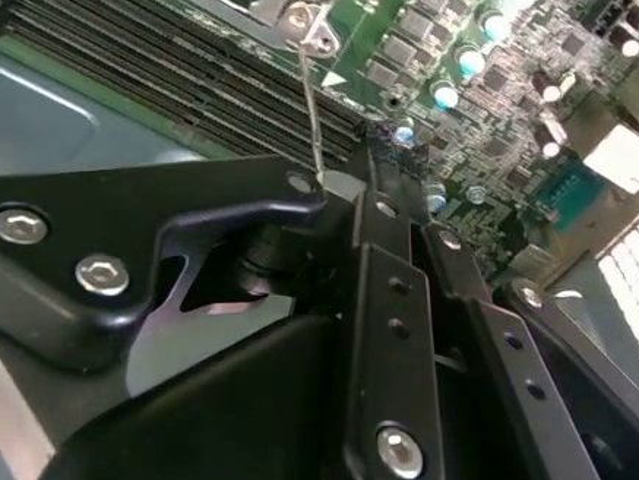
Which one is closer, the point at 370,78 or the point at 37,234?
the point at 37,234

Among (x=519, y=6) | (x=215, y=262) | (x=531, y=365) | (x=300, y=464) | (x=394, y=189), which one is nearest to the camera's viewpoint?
(x=300, y=464)

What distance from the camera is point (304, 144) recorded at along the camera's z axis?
0.719 ft

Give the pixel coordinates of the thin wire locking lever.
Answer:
(312, 109)

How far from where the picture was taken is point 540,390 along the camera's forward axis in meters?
0.084

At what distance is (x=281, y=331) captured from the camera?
8.4 centimetres

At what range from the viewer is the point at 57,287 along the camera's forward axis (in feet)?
0.225

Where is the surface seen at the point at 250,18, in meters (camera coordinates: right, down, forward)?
(-0.023, -0.074, 0.191)

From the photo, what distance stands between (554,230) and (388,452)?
18.6cm

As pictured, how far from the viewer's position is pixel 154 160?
0.712 ft

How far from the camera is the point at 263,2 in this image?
0.184 metres

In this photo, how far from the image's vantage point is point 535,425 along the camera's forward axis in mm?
75

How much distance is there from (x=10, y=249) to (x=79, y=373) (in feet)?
0.056

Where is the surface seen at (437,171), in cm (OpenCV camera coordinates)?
(4.6, -2.7, 22.5)

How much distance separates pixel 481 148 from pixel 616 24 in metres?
0.062

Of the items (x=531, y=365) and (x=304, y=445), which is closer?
(x=304, y=445)

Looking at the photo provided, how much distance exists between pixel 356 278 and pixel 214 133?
0.472 ft

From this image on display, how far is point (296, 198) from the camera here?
0.355ft
